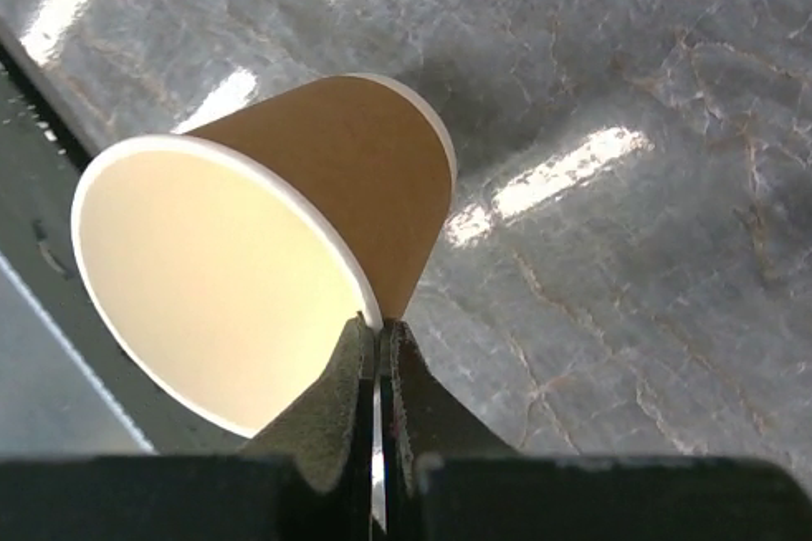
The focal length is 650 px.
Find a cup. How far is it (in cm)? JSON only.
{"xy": [232, 239], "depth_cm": 19.5}
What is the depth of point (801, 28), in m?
0.178
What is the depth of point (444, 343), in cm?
28.5
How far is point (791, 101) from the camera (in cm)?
18.6
